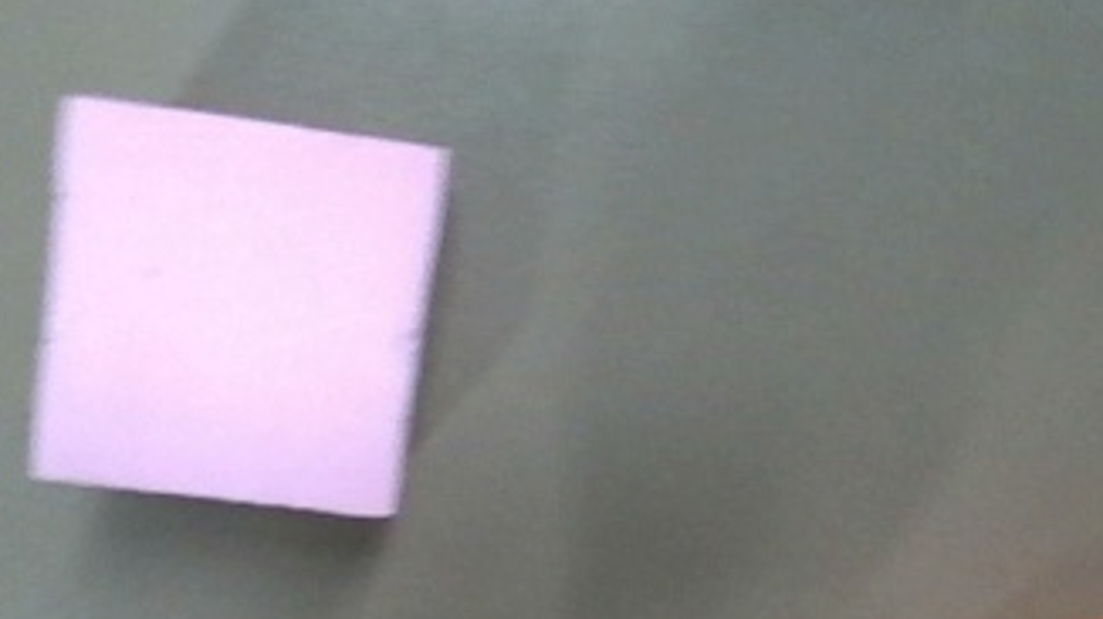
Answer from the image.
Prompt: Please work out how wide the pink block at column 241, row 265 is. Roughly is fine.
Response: 6 cm

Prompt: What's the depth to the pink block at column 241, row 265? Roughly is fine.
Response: 21 cm

